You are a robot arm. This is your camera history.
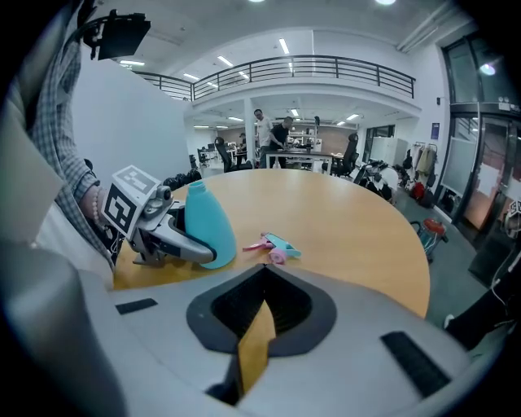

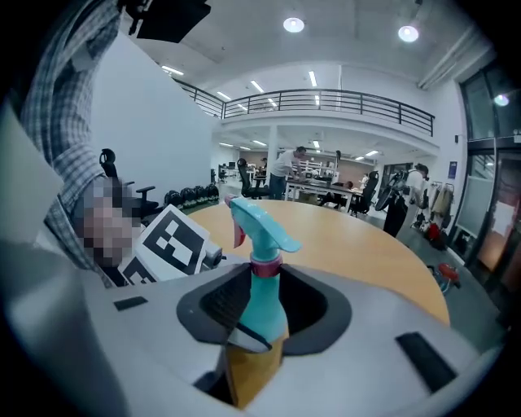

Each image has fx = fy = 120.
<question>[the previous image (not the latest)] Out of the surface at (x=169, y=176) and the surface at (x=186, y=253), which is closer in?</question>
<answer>The surface at (x=186, y=253).</answer>
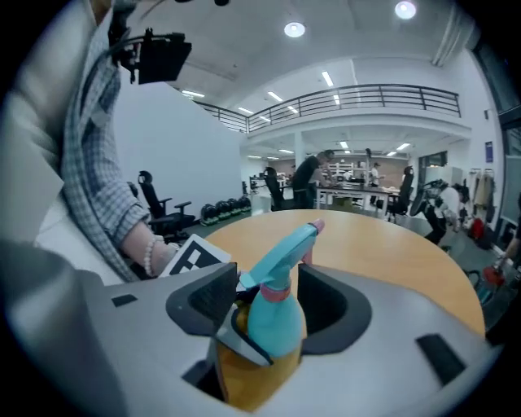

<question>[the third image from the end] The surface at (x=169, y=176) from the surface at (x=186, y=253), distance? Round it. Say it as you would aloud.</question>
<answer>One hundred twenty-four inches.</answer>
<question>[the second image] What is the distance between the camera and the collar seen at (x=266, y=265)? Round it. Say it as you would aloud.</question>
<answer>Four inches.</answer>
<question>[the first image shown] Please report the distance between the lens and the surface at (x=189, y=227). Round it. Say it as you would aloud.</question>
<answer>Six inches.</answer>
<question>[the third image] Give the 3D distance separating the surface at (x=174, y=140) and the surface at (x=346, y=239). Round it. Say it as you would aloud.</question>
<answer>One hundred fifteen inches.</answer>
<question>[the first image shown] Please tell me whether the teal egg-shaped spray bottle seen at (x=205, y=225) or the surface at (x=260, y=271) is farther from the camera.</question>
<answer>The teal egg-shaped spray bottle seen at (x=205, y=225).</answer>
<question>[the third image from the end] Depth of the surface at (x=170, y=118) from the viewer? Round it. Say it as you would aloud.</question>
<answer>Eighty-two inches.</answer>
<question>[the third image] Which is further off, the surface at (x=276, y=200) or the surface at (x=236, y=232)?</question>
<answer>The surface at (x=276, y=200).</answer>
